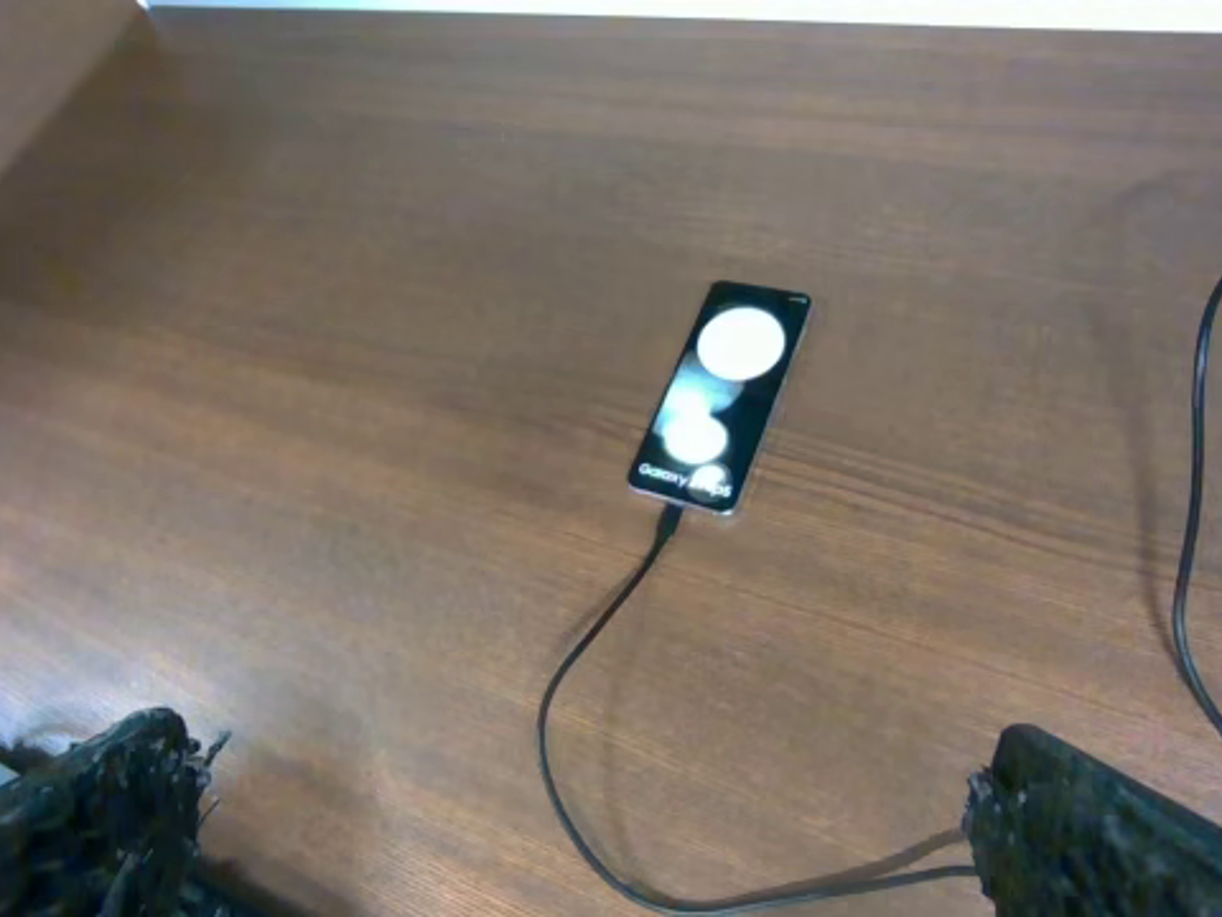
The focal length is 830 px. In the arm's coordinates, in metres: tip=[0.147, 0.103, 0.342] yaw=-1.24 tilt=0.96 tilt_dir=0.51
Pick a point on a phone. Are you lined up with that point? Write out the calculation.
Phone: pixel (701, 436)
Where the gripper would land if lowered vertically: (778, 882)
Error right in the image ≈ -0.024 m
Error up in the image ≈ 0.249 m
Image right, in the arm's axes = (cos(yaw), sin(yaw)) = (cos(-1.24), sin(-1.24)) = (0.325, -0.946)
Image up, in the arm's axes = (-sin(yaw), cos(yaw)) = (0.946, 0.325)
Move = error right × image right + error up × image up = -0.024 × (0.325, -0.946) + 0.249 × (0.946, 0.325) = (0.228, 0.104) m
New position = tip + move = (0.147, 0.103) + (0.228, 0.104) = (0.375, 0.207) m
Distance to move = √(0.228² + 0.104²) = 0.251 m
Lined up (within 0.02 m)? 0.251 ≥ 0.02, so no
